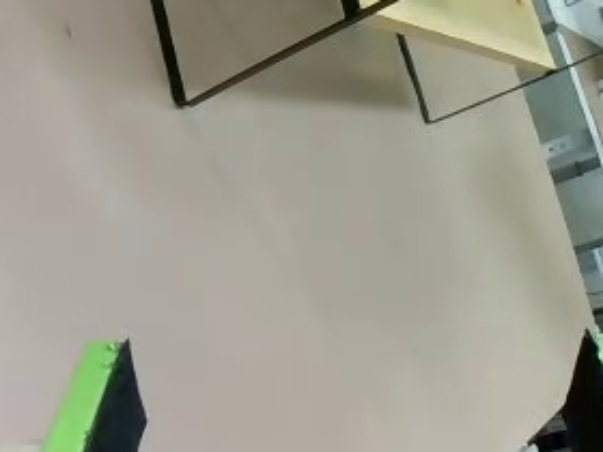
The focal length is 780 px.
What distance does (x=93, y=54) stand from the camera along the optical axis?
52.2cm

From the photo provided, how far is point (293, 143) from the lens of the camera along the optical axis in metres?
0.686

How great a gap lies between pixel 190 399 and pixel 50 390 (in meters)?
0.108

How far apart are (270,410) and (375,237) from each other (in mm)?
247

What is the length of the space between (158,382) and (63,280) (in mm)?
89

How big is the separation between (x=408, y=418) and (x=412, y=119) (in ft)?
1.218

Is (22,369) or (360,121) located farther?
(360,121)

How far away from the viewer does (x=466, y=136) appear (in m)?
1.033

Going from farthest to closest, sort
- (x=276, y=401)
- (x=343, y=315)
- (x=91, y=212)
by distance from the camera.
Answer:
(x=343, y=315) > (x=276, y=401) > (x=91, y=212)

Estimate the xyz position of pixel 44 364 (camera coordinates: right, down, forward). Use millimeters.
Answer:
(-145, 80, 418)

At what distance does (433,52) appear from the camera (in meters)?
1.030

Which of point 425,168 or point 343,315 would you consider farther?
point 425,168

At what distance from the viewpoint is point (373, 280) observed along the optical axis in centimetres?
72.4

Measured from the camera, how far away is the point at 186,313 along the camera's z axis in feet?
1.708

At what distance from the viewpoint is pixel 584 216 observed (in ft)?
7.836

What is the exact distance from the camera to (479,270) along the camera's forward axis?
932mm

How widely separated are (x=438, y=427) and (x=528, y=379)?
0.269 m

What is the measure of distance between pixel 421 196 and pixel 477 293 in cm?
14.3

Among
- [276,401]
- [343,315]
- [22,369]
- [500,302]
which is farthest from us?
[500,302]

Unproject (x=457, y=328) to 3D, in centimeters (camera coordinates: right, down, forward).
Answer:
(17.0, 11.3, 83.3)

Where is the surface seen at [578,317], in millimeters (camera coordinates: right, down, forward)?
(441, 152, 1187)

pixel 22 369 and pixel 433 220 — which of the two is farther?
pixel 433 220

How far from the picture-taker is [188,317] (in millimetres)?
521
